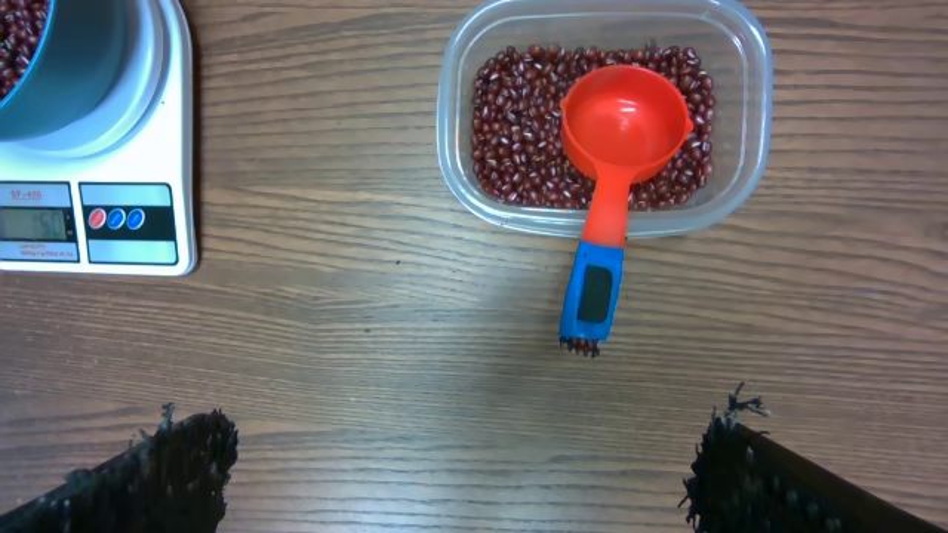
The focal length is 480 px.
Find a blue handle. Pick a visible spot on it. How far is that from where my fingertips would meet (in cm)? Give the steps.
Where the fingertips would meet: pixel (469, 441), depth ≈ 9.5 cm
Blue handle: pixel (590, 301), depth ≈ 22.0 cm
Forward = object depth − fingertip depth = 22.0 − 9.5 = 12.5 cm
Right of the fingertips ≈ 5.5 cm
Down from the fingertips ≈ -1.8 cm
Straight-line distance = √(forward² + right² + down²) = √(12.5² + 5.5² + (-1.8)²) = 13.8 cm
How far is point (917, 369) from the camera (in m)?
0.289
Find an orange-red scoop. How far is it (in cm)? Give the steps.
Position in the image: (627, 125)
Edges: (563, 123), (651, 175)
Apparent span = √((651 − 563)² + (175 − 123)²) = 102 px
Actual span ≈ 5.6 cm
Depth = focal length × actual span ÷ apparent span = 480 × 5.6 ÷ 102 = 26.4 cm
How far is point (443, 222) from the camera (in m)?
0.317
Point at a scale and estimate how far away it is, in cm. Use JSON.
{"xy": [97, 190], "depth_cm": 31.9}
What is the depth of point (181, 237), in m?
0.319
